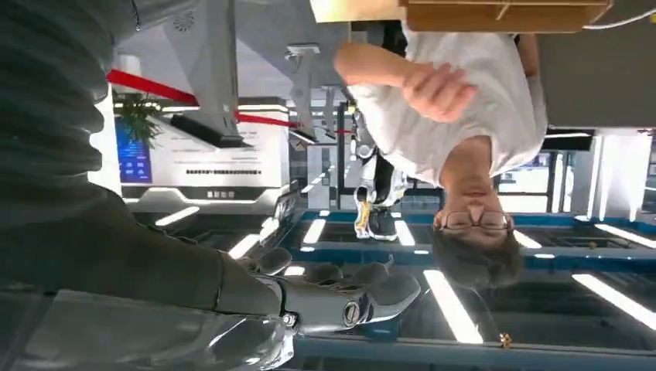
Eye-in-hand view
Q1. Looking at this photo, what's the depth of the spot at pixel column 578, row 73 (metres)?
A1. 0.391

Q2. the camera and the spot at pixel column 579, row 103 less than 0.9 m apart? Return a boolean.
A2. True

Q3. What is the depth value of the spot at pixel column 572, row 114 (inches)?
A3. 15.5

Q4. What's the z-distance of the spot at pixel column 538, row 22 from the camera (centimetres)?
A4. 36.3

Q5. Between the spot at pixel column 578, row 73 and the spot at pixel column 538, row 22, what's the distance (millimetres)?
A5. 85

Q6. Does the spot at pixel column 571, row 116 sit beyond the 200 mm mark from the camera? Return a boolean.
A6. True

